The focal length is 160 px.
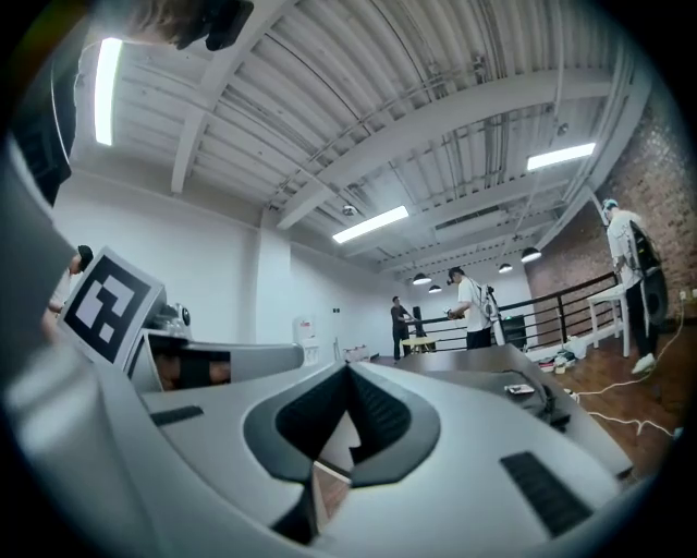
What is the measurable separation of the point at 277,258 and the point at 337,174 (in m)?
1.494

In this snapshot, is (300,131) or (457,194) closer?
(300,131)

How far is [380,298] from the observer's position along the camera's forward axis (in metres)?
5.016

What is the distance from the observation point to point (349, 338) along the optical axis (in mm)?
3574

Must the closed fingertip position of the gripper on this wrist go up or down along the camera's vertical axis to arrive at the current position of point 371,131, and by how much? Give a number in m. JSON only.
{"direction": "up", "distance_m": 1.696}

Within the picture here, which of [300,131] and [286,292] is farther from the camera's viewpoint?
[286,292]

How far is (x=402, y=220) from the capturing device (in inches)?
127.94

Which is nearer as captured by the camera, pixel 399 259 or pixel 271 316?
pixel 271 316

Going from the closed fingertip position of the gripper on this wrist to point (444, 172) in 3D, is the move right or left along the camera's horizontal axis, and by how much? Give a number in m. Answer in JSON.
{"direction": "right", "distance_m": 1.492}

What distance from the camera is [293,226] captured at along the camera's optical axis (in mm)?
2975

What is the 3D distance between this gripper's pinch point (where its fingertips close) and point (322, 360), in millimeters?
3219

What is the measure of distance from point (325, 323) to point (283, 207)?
225.3 centimetres

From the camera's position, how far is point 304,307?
9.508ft

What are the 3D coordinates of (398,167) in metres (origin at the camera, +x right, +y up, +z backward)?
(0.694, 1.520, -1.981)

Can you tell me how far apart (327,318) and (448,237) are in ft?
10.505

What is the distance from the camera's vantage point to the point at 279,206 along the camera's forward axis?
249.8cm

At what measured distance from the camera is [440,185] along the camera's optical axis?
2330mm

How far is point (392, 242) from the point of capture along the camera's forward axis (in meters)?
4.272

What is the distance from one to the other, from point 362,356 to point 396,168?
3.699 metres

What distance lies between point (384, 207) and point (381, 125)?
150.6cm

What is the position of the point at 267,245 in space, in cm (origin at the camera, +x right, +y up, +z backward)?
(-122.1, 46.7, -231.1)

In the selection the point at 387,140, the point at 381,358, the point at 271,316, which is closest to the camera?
the point at 387,140

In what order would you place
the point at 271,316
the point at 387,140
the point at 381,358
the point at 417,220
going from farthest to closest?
the point at 381,358
the point at 417,220
the point at 271,316
the point at 387,140

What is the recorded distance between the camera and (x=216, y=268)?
1.869 m

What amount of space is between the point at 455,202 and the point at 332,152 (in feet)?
7.891

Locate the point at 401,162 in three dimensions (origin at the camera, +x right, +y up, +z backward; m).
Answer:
(0.722, 1.543, -1.907)

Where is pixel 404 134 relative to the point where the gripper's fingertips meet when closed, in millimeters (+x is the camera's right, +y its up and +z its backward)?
(552, 1425, -1136)
